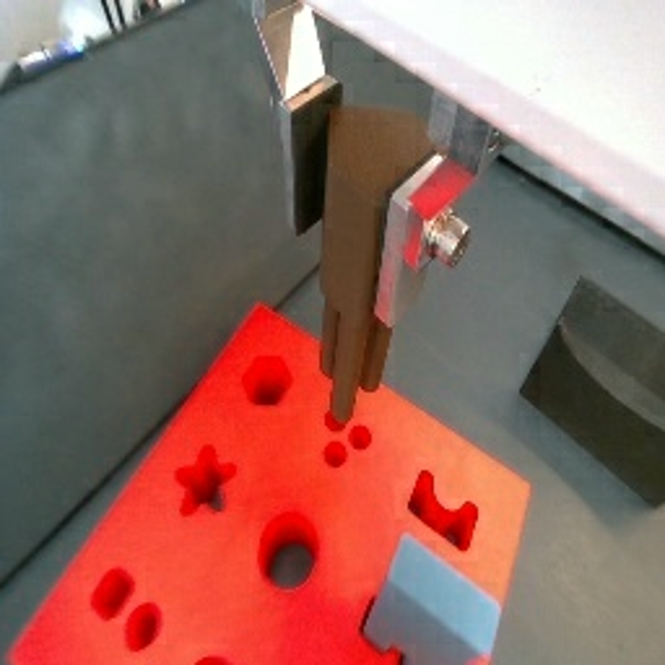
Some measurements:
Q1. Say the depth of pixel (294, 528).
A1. Its depth is about 275 mm.

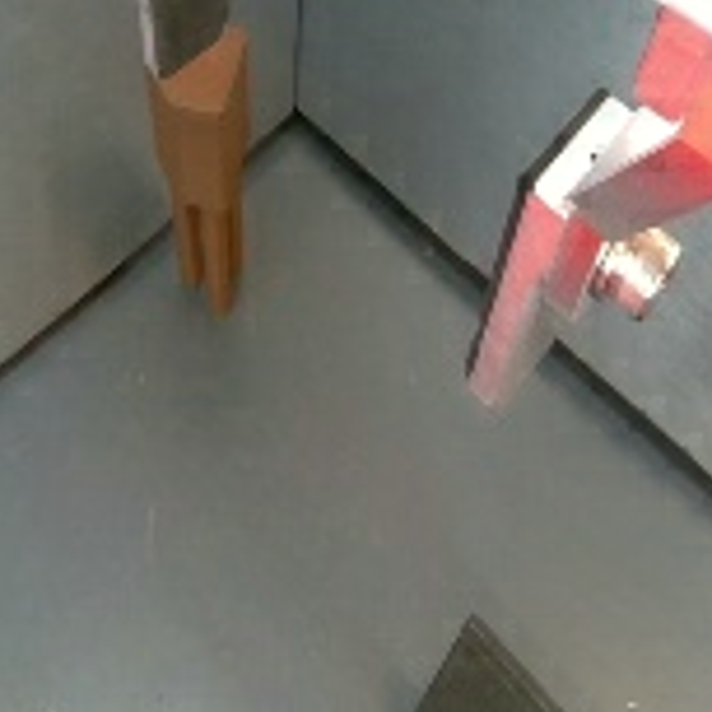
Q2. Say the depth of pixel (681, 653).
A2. Its depth is about 297 mm.

